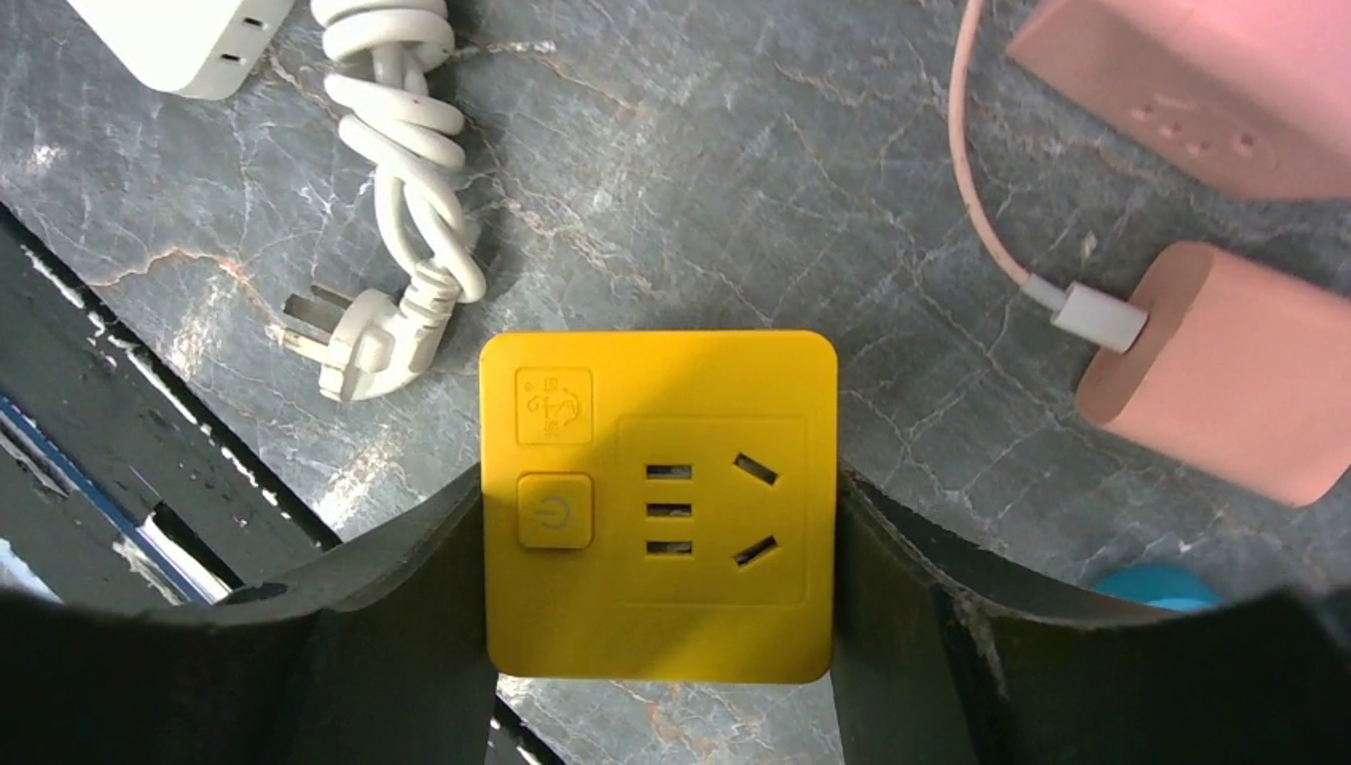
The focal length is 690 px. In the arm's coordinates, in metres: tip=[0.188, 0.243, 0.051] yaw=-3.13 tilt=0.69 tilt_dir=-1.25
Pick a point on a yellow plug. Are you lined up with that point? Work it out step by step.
Yellow plug: at (658, 431)
Where the gripper would land, going straight down: (664, 462)
Gap right in the image ≈ 0.008 m
Gap up in the image ≈ 0.018 m
Image right, in the arm's axes = (cos(yaw), sin(yaw)) = (cos(-3.13), sin(-3.13)) = (-1.000, -0.012)
Image up, in the arm's axes = (-sin(yaw), cos(yaw)) = (0.012, -1.000)
Move = gap right * image right + gap up * image up = 0.008 * (-1.000, -0.012) + 0.018 * (0.012, -1.000) = (-0.008, -0.018) m
Target = tip + move = (0.188, 0.243) + (-0.008, -0.018) = (0.180, 0.225) m
Distance to move = sqrt((-0.008)^2 + (-0.018)^2) = 0.01970 m
Lined up (within 0.02 m)? 0.01970 < 0.02, so yes
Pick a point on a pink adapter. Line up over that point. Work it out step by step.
Pink adapter: at (1213, 75)
Where the gripper would land, going straight down: (664, 462)
Gap right in the image ≈ 0.088 m
Gap up in the image ≈ 0.073 m
Image right, in the arm's axes = (cos(yaw), sin(yaw)) = (cos(-3.13), sin(-3.13)) = (-1.000, -0.012)
Image up, in the arm's axes = (-sin(yaw), cos(yaw)) = (0.012, -1.000)
Move = gap right * image right + gap up * image up = 0.088 * (-1.000, -0.012) + 0.073 * (0.012, -1.000) = (-0.087, -0.074) m
Target = tip + move = (0.188, 0.243) + (-0.087, -0.074) = (0.101, 0.169) m
Distance to move = sqrt((-0.087)^2 + (-0.074)^2) = 0.114 m
Lined up already (within 0.02 m)? 0.114 >= 0.02, so no
